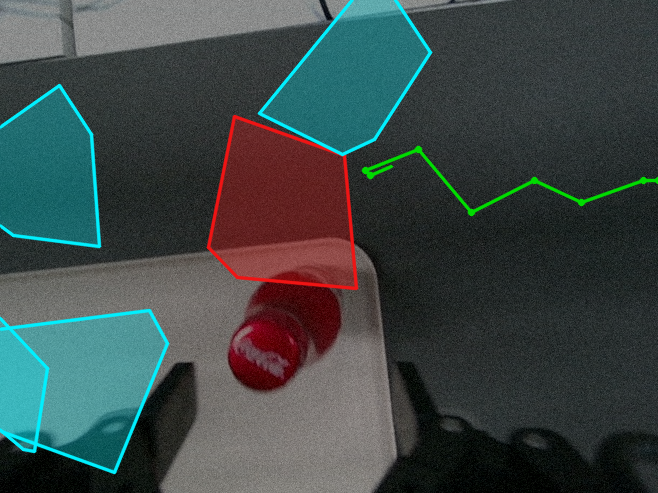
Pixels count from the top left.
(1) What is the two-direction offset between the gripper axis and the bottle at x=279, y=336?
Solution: left by 0.5 cm, up by 0.9 cm
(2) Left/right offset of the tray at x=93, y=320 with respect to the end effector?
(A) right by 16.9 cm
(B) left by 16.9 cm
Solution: (B) left by 16.9 cm
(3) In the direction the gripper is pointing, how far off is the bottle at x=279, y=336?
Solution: 1.6 cm
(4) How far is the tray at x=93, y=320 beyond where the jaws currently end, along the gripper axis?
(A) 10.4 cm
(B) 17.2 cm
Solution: (B) 17.2 cm
